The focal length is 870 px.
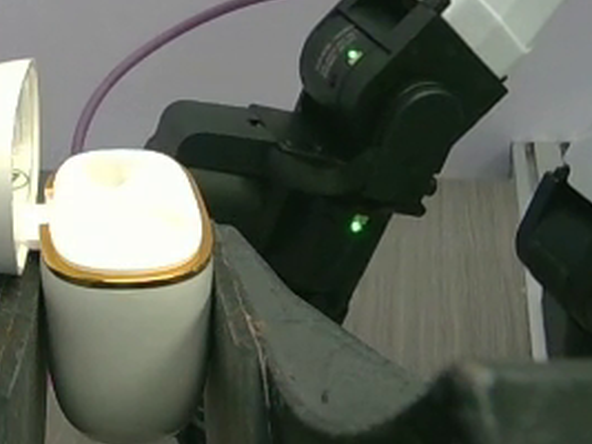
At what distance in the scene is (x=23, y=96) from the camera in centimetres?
11.4

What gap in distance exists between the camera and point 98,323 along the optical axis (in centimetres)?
10.7

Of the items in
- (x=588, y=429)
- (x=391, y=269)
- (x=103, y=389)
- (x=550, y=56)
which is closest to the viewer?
(x=588, y=429)

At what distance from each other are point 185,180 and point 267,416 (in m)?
0.057

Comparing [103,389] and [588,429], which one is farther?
[103,389]

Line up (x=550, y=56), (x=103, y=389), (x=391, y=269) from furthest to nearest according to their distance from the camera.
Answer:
(x=550, y=56) > (x=391, y=269) > (x=103, y=389)

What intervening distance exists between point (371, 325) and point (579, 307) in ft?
0.622

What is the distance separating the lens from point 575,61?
2.623ft

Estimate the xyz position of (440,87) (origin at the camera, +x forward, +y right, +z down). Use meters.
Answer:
(0.380, 0.060, -0.057)

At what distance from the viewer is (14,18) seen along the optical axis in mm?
839

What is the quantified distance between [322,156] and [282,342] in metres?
0.307

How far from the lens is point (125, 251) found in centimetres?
11.0

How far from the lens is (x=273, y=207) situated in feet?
1.312

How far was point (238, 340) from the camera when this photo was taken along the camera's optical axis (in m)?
0.095

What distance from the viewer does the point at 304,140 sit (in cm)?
40.6

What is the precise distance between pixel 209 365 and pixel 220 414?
0.048 ft

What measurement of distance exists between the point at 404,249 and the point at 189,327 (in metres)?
0.625

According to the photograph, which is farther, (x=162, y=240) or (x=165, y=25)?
(x=165, y=25)

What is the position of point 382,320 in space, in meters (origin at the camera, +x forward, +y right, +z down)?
(0.662, 0.060, 0.070)

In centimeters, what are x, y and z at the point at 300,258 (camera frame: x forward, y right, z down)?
(42.0, 0.1, 1.7)

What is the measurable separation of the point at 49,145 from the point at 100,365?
84.9 cm

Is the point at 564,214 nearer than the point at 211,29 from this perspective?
Yes

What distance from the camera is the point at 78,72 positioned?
86.3 centimetres
